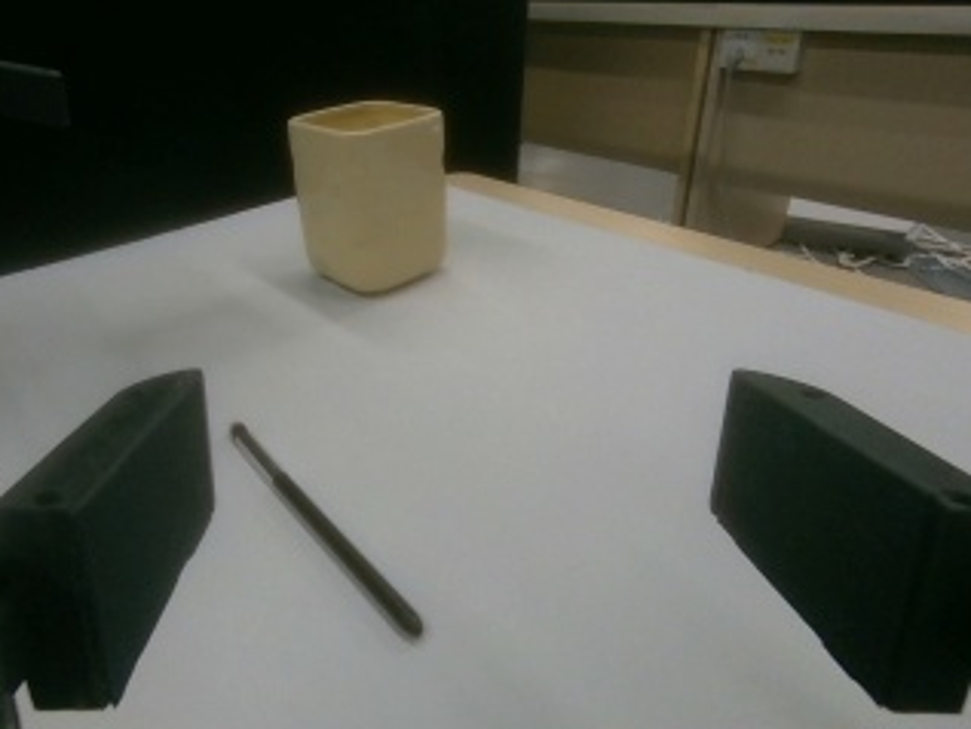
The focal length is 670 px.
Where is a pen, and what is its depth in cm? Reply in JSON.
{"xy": [393, 604], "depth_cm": 23.6}
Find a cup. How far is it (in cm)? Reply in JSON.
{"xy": [366, 142], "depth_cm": 40.0}
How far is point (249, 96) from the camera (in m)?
1.083
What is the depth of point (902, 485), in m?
0.060
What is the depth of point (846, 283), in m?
0.464
